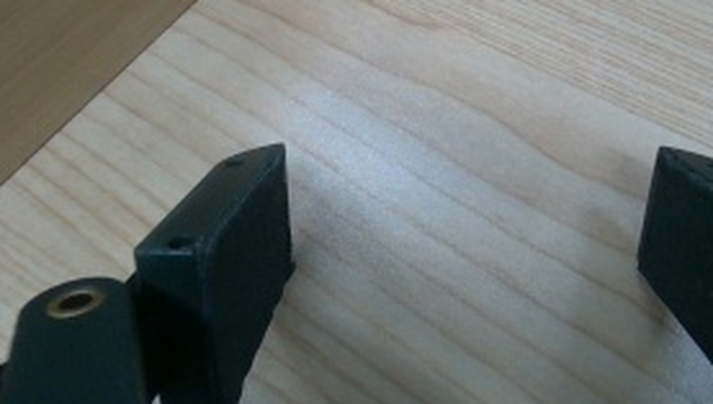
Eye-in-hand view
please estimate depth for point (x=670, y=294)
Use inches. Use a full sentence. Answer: Measured from the camera, point (x=670, y=294) is 3.3 inches away.
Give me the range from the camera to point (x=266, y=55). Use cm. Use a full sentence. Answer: In camera coordinates, point (x=266, y=55) has a depth of 12.9 centimeters.
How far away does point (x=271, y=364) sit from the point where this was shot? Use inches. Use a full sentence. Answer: The range from the camera to point (x=271, y=364) is 4.0 inches.
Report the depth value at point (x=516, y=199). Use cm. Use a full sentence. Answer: From the lens, point (x=516, y=199) is about 10.8 centimeters away.
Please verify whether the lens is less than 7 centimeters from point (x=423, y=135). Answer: Nope.
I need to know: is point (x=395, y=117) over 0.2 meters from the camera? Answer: Nope.
